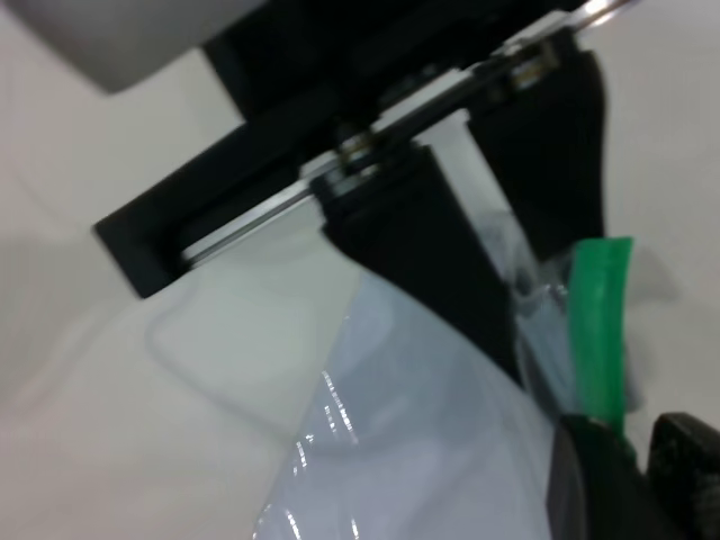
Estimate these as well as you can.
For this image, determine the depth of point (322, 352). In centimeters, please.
31.9 cm.

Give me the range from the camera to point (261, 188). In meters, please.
Maybe 0.154 m.

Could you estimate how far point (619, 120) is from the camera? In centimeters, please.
I'd say 32.9 cm.

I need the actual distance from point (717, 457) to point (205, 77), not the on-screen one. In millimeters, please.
Somewhere around 371 mm.

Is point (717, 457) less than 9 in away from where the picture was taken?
yes

